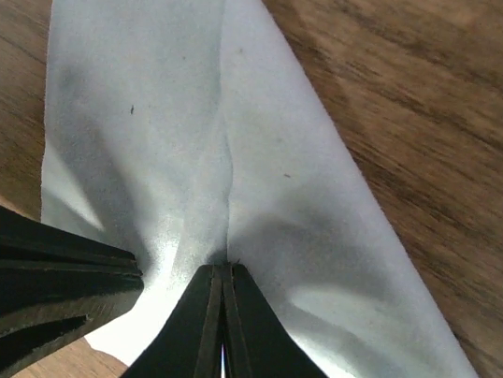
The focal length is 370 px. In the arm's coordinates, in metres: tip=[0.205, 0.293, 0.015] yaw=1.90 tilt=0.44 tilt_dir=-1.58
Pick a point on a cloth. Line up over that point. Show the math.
Cloth: pixel (195, 152)
Where the gripper would land: (224, 281)
Offset right in the image: about -0.008 m
Offset up in the image: about 0.035 m
Image right, in the arm's axes = (cos(yaw), sin(yaw)) = (cos(1.90), sin(1.90)) = (-0.323, 0.946)
Image up, in the arm's axes = (-sin(yaw), cos(yaw)) = (-0.946, -0.323)
Move = offset right * image right + offset up * image up = -0.008 * (-0.323, 0.946) + 0.035 * (-0.946, -0.323) = (-0.031, -0.019) m
New position = tip + move = (0.205, 0.293) + (-0.031, -0.019) = (0.174, 0.274) m
Length of the move = sqrt((-0.031)^2 + (-0.019)^2) = 0.036 m
Lined up to begin with (within 0.02 m)? 0.036 >= 0.02, so no
